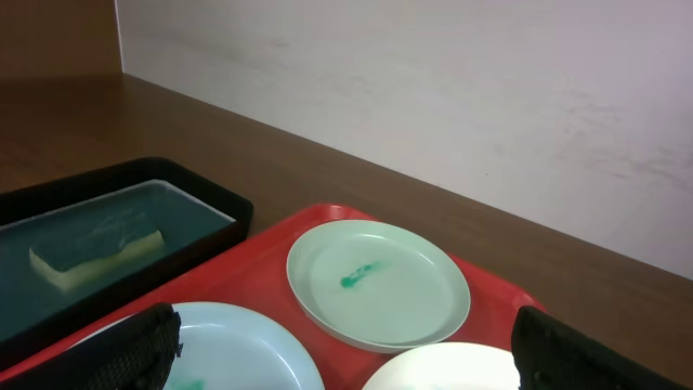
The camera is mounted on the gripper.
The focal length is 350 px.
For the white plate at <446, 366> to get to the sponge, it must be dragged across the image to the left.
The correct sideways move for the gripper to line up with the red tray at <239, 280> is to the left.
